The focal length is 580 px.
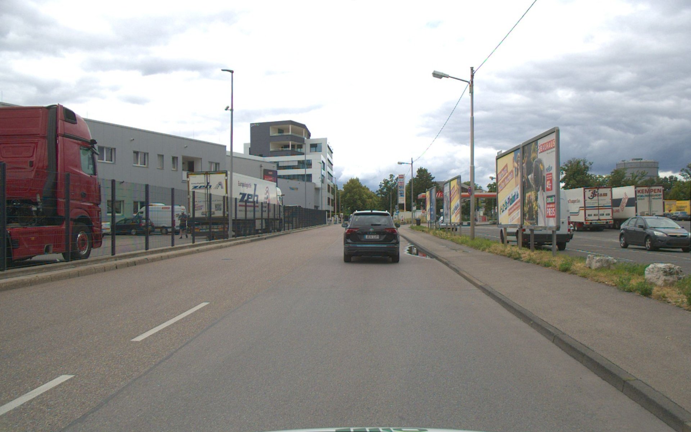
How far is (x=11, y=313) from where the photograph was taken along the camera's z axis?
342 inches

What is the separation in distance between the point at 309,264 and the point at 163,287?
654 centimetres

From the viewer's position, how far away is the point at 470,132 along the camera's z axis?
29.0 meters

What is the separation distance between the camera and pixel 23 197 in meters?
14.8

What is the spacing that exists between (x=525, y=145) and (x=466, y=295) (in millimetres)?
10152

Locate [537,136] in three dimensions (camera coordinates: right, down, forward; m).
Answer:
(5.84, -2.26, 18.16)

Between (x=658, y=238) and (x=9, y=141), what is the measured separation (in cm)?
2403

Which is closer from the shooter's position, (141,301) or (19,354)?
(19,354)

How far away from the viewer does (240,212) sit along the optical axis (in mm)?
32605

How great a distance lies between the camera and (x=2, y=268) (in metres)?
11.7

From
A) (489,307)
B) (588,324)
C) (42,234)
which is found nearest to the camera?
(588,324)

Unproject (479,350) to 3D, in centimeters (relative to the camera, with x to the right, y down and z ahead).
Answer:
(149, 152, 670)

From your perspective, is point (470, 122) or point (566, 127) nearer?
point (566, 127)

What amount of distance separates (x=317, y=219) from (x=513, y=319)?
7034 centimetres

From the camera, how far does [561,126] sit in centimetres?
1575

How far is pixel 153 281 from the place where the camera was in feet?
42.7

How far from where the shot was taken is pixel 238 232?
105ft

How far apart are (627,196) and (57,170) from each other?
5250cm

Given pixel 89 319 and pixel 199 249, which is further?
pixel 199 249

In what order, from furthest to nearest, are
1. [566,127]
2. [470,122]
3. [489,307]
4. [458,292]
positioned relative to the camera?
[470,122], [566,127], [458,292], [489,307]

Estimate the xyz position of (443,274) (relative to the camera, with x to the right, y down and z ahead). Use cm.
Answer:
(237, 151, 1499)

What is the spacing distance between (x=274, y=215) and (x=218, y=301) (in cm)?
3401

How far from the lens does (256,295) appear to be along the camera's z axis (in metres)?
11.2
